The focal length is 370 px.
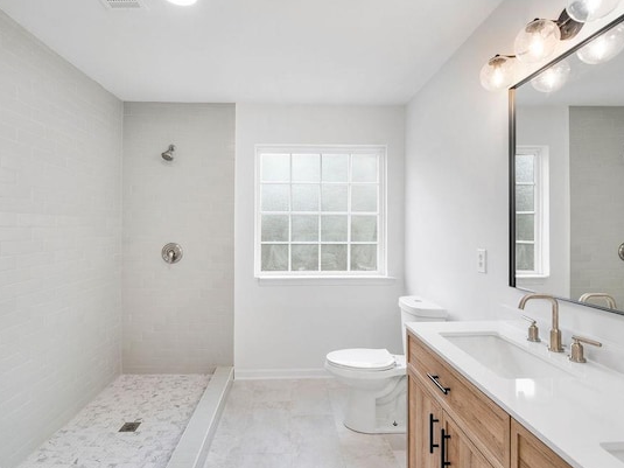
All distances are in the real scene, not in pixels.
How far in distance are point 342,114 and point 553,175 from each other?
2090 mm

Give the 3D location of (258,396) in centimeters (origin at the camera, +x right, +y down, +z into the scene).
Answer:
(-43, 128, 292)

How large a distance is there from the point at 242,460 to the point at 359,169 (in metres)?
2.44

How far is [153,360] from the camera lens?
10.4 ft

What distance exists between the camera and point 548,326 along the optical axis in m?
1.52

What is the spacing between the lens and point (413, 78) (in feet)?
8.89

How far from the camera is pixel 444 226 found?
8.06ft

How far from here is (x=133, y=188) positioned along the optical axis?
125 inches

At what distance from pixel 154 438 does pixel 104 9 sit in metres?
2.40

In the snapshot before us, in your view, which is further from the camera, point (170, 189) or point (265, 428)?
point (170, 189)

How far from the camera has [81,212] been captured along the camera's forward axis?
2574mm

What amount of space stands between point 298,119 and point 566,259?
2385 mm

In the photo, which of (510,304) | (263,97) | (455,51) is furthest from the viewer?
(263,97)

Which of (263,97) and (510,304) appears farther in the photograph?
(263,97)

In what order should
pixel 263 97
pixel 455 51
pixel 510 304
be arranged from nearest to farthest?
pixel 510 304, pixel 455 51, pixel 263 97

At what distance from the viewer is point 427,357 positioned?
1.57 m

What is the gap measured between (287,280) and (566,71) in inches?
93.7

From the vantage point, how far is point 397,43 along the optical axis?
7.22ft

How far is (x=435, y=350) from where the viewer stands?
1.44 meters

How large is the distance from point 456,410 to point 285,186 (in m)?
2.43

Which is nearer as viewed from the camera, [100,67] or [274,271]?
[100,67]

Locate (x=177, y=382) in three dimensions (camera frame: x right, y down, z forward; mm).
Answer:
(-1115, 1229, 3035)

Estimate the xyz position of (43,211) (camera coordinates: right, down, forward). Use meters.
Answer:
(-1.60, -0.13, 2.16)
